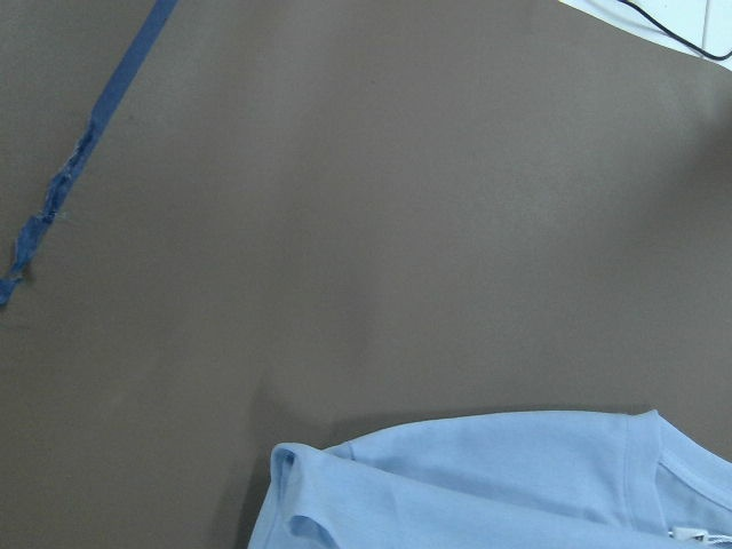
Q1. Which of the two, the surface at x=635, y=415 or the surface at x=178, y=475, is further from the camera? Format: JSON
A1. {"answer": "surface at x=635, y=415"}

Q2. Estimate the distance between the camera and the surface at x=416, y=253. [centimetres] Format: JSON
A2. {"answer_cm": 27.9}

Q3. Find the distance between the surface at x=638, y=209 and the camera. [centimetres] Format: JSON
A3. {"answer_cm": 31.8}

Q4. how far past the surface at x=20, y=347 is the surface at x=708, y=286, depth-wise
[centimetres] Format: JSON
A4. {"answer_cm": 8.7}

Q5. What's the camera depth reading for the surface at x=687, y=339? [centimetres] Format: JSON
A5. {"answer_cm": 30.0}

